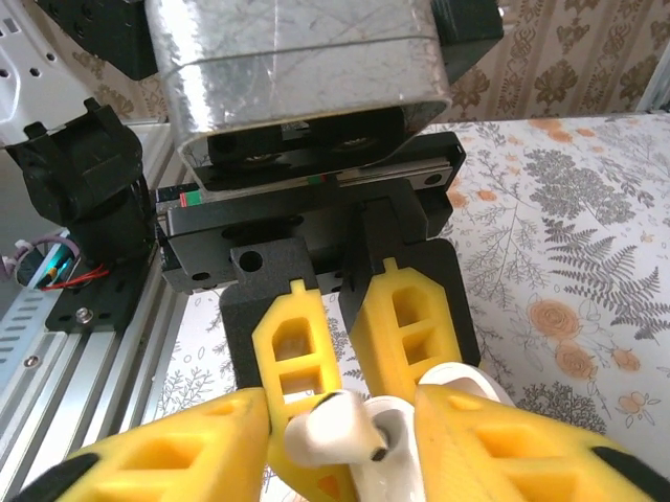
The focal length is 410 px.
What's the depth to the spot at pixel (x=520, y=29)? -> 0.594m.
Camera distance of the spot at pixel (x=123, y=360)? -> 0.335m.
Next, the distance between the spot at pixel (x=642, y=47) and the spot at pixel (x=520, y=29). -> 0.199m.
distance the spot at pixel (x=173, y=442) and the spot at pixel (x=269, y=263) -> 0.049m.
